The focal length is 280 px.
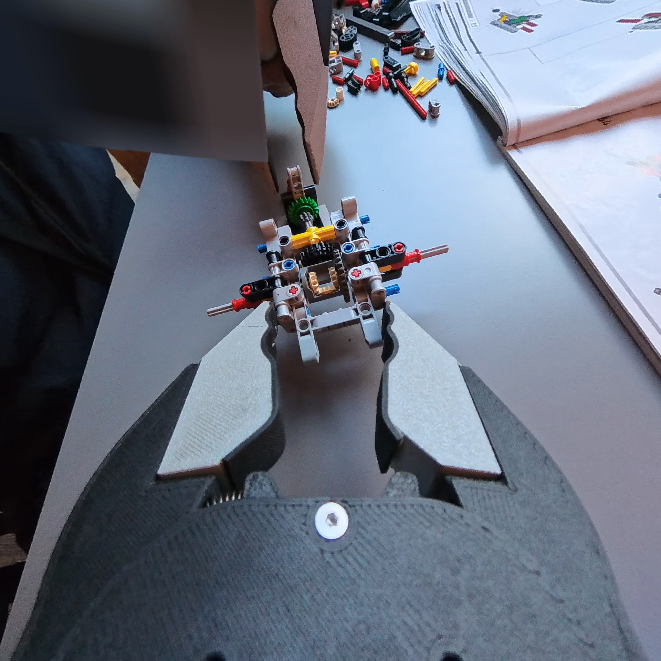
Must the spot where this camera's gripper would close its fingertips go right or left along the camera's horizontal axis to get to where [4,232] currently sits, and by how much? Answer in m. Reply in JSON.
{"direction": "left", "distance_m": 0.225}

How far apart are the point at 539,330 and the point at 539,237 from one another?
6.7 centimetres

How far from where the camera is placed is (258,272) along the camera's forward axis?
21.2 cm

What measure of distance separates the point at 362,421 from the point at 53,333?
254 millimetres

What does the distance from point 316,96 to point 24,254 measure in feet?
0.78

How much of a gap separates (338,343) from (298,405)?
45 mm

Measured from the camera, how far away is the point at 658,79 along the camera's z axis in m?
0.18

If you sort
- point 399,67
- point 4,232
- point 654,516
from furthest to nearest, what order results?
point 399,67 → point 4,232 → point 654,516

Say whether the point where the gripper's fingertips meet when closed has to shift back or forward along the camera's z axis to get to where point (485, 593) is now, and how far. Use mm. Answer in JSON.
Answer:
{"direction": "back", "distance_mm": 111}

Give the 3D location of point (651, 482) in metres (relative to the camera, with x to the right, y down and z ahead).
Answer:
(0.142, 0.067, 0.123)

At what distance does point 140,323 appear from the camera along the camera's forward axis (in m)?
0.21

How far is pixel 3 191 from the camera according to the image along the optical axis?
190mm

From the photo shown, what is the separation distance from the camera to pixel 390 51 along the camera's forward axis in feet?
0.99

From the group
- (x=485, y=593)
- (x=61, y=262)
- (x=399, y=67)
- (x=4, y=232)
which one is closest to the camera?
(x=485, y=593)

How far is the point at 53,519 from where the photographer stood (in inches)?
6.47

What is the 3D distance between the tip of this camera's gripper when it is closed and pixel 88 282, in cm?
23.1

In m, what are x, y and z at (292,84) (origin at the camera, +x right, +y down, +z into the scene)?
(-0.025, -0.160, 0.180)

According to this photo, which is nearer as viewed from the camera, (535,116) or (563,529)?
(563,529)

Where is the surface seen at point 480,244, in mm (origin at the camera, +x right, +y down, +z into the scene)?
(101, -57, 186)

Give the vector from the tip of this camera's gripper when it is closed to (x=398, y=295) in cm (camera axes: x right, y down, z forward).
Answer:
(4.5, -0.9, 3.0)

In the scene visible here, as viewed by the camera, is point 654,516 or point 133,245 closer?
point 654,516

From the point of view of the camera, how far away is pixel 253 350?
98 millimetres

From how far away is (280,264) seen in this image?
14.5 centimetres

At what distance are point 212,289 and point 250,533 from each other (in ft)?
0.64

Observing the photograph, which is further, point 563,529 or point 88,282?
point 88,282

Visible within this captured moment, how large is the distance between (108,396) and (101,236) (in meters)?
0.16

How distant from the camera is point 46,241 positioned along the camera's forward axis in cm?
21.2
